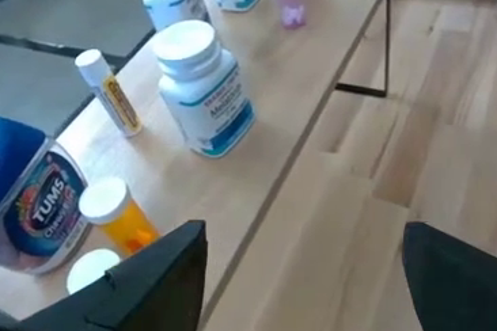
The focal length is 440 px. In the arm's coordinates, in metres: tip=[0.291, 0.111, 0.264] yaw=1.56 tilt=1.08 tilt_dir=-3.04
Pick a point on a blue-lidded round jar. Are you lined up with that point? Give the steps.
Blue-lidded round jar: at (7, 191)
Where the gripper would land, going straight down: below the image
Error right in the image: about -0.169 m
Error up in the image: about 0.086 m
Image right, in the arm's axes = (cos(yaw), sin(yaw)) = (cos(1.56), sin(1.56)) = (0.011, 1.000)
Image up, in the arm's axes = (-sin(yaw), cos(yaw)) = (-1.000, 0.011)
Move = error right * image right + error up * image up = -0.169 * (0.011, 1.000) + 0.086 * (-1.000, 0.011) = (-0.088, -0.168) m
Target = tip + move = (0.291, 0.111) + (-0.088, -0.168) = (0.203, -0.057) m
Distance to move = sqrt((-0.088)^2 + (-0.168)^2) = 0.190 m
Lined up (within 0.02 m)? 0.190 >= 0.02, so no
